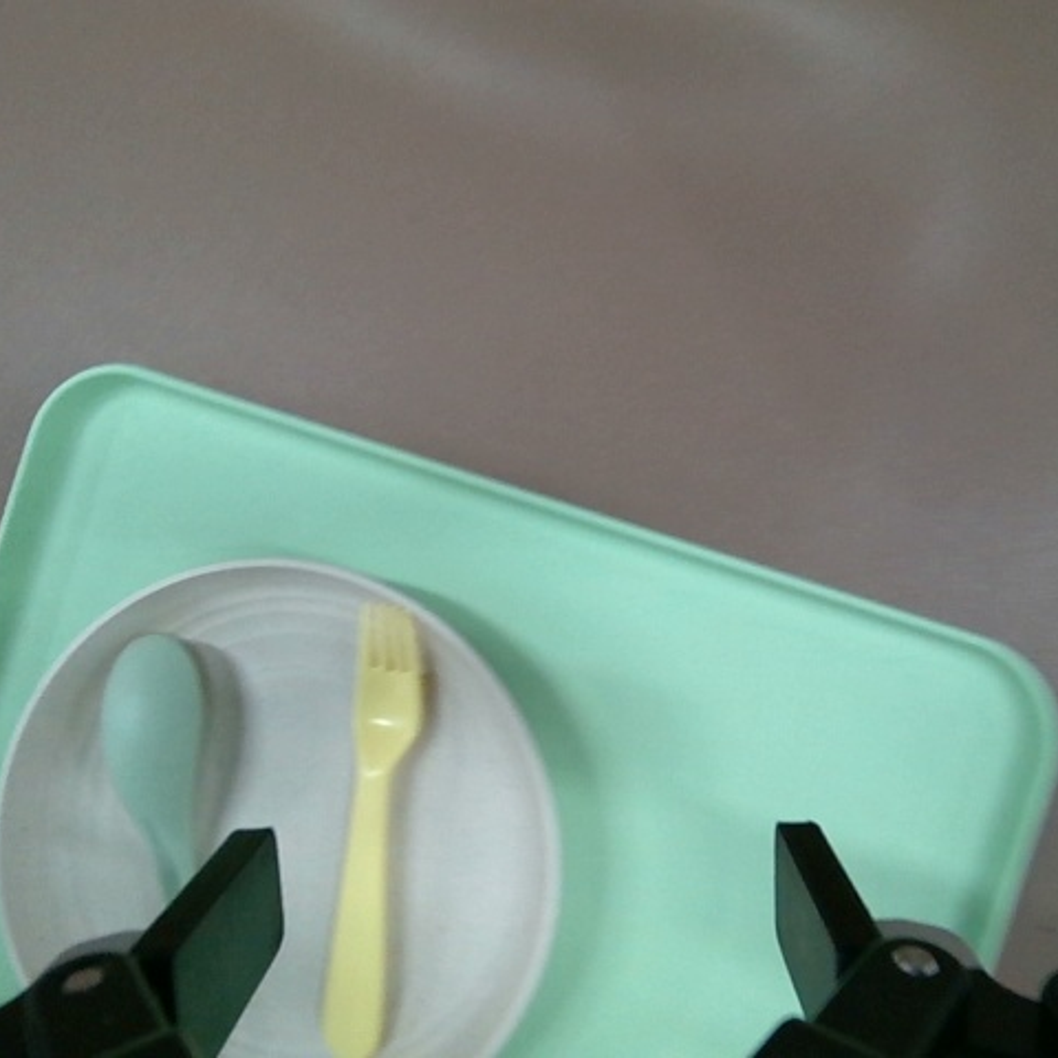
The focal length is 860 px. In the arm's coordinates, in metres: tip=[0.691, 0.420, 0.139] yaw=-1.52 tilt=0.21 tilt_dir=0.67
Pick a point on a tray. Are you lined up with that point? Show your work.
Tray: at (708, 695)
Spot straight below the gripper: (598, 721)
Offset right in the image ≈ 0.039 m
Offset up in the image ≈ 0.009 m
Image right, in the arm's axes = (cos(yaw), sin(yaw)) = (cos(-1.52), sin(-1.52)) = (0.051, -0.999)
Image up, in the arm's axes = (-sin(yaw), cos(yaw)) = (0.999, 0.051)
Move = offset right · image right + offset up · image up = 0.039 · (0.051, -0.999) + 0.009 · (0.999, 0.051) = (0.011, -0.039) m
New position = tip + move = (0.691, 0.420) + (0.011, -0.039) = (0.702, 0.381) m
Length of the move = √(0.011² + (-0.039)²) = 0.041 m
Lined up (within 0.02 m)? 0.041 ≥ 0.02, so no
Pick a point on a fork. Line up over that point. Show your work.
Fork: at (391, 651)
Spot straight below the gripper: (598, 721)
Offset right in the image ≈ -0.071 m
Offset up in the image ≈ 0.026 m
Image right, in the arm's axes = (cos(yaw), sin(yaw)) = (cos(-1.52), sin(-1.52)) = (0.051, -0.999)
Image up, in the arm's axes = (-sin(yaw), cos(yaw)) = (0.999, 0.051)
Move = offset right · image right + offset up · image up = -0.071 · (0.051, -0.999) + 0.026 · (0.999, 0.051) = (0.022, 0.072) m
New position = tip + move = (0.691, 0.420) + (0.022, 0.072) = (0.713, 0.492) m
Length of the move = √(0.022² + 0.072²) = 0.075 m
Lined up to begin with (within 0.02 m)? 0.075 ≥ 0.02, so no
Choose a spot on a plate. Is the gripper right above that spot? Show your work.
Plate: at (274, 627)
Spot straight below the gripper: (598, 721)
Offset right in the image ≈ -0.114 m
Offset up in the image ≈ 0.035 m
Image right, in the arm's axes = (cos(yaw), sin(yaw)) = (cos(-1.52), sin(-1.52)) = (0.051, -0.999)
Image up, in the arm's axes = (-sin(yaw), cos(yaw)) = (0.999, 0.051)
Move = offset right · image right + offset up · image up = -0.114 · (0.051, -0.999) + 0.035 · (0.999, 0.051) = (0.029, 0.116) m
New position = tip + move = (0.691, 0.420) + (0.029, 0.116) = (0.720, 0.536) m
Length of the move = √(0.029² + 0.116²) = 0.120 m
Lined up (within 0.02 m)? 0.120 ≥ 0.02, so no
